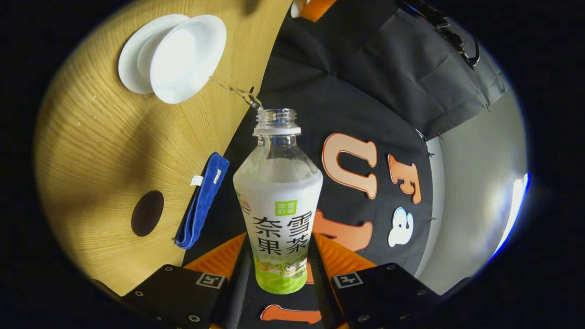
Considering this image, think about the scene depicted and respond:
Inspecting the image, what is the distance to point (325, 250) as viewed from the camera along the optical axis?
0.102 metres

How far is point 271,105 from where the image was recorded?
64.7cm

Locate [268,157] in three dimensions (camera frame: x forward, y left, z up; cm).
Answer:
(8.8, 1.3, 0.4)

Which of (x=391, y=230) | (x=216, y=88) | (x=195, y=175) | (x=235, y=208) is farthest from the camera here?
(x=391, y=230)

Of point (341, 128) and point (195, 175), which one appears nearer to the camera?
point (195, 175)

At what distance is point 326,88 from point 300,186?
784 millimetres

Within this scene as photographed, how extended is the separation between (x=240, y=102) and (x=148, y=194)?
41.6 centimetres

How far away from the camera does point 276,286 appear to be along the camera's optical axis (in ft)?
0.365

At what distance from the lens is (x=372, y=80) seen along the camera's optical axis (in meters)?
0.733

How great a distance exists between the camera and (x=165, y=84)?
7.7 centimetres

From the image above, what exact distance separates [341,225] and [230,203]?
1.324 ft

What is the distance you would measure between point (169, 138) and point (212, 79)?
142 mm

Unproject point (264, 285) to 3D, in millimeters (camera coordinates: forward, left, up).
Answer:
(118, 24, -131)

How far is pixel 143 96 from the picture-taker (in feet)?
0.332

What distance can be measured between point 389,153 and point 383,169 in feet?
0.426

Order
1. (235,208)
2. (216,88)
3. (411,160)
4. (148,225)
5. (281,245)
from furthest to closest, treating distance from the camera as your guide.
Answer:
(411,160) → (235,208) → (216,88) → (148,225) → (281,245)

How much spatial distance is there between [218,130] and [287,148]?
38.1 cm

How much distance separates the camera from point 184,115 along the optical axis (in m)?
0.206

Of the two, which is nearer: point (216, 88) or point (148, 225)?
point (148, 225)

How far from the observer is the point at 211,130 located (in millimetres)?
349

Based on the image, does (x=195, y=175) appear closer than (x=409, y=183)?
Yes

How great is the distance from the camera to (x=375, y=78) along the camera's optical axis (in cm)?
72.4

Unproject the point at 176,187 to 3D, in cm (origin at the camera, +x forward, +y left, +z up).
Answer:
(27.8, 23.3, -5.6)
